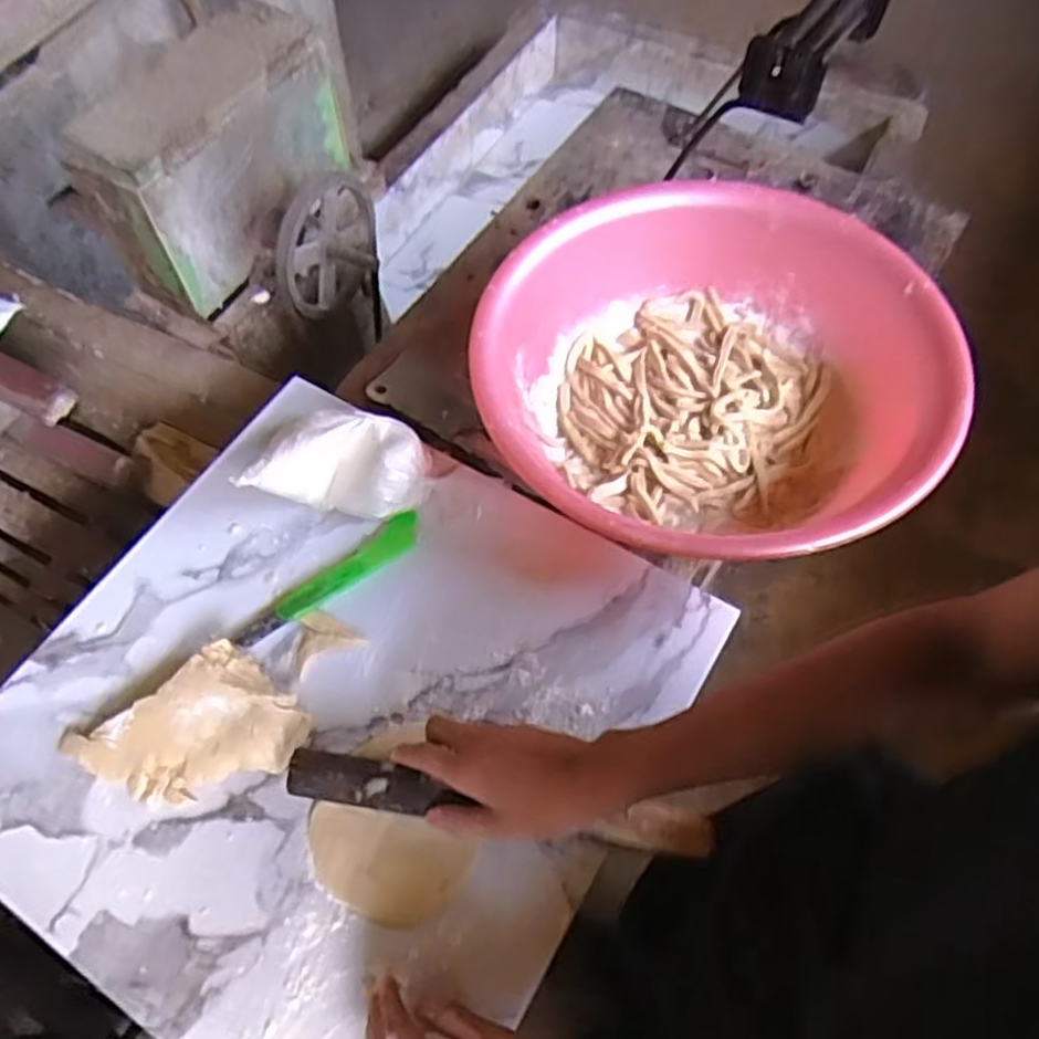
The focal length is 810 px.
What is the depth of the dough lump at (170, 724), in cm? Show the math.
Edge pixels: (88, 774), (259, 664)
Physical size ≈ 16.0 cm
Apparent size = sqrt((259 - 88)^2 + (774 - 664)^2) = 203 px
Distance from the camera = focal length * physical size / apparent size = 810 * 16.0 / 203 = 63.8 cm
